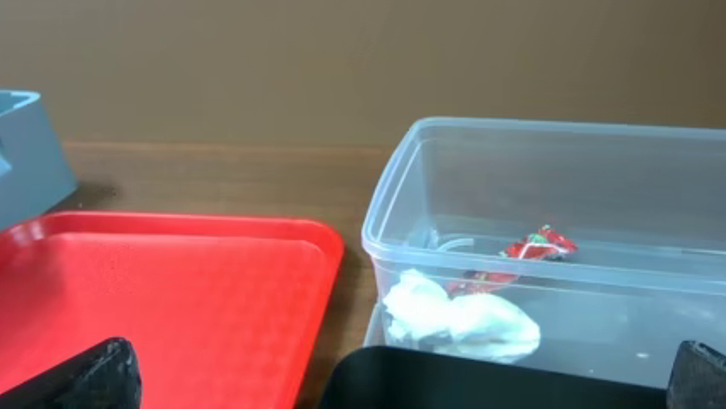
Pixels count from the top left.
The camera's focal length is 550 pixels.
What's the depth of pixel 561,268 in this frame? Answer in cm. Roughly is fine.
Approx. 26cm.
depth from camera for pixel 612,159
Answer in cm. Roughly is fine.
Approx. 39cm.
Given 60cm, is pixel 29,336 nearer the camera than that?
Yes.
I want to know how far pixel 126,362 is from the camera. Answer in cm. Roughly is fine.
Approx. 10cm.
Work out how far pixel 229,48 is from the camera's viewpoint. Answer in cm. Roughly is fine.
Approx. 61cm.
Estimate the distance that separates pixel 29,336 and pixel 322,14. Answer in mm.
Approx. 382mm.
